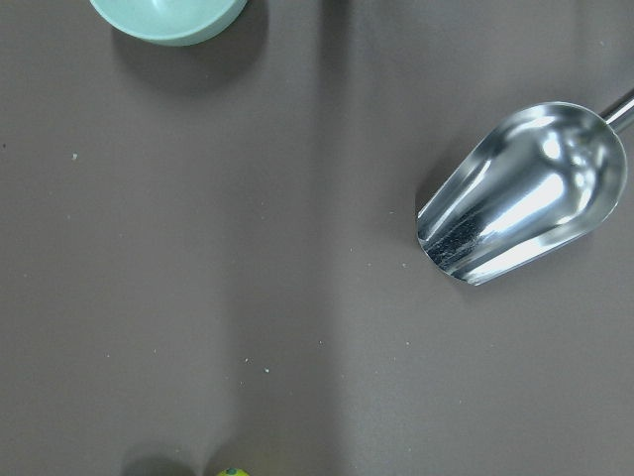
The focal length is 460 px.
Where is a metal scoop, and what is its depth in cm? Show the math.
Location: (542, 180)
Endpoints: (503, 120), (564, 243)
Size in pixels = sqrt((564 - 503)^2 + (243 - 120)^2) = 137 px
True size: about 9.9 cm
Depth = focal length * true size / size in pixels = 460 * 9.9 / 137 = 33.2 cm
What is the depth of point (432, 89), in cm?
36.1
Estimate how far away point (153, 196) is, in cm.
39.0
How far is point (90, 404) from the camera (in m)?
0.401
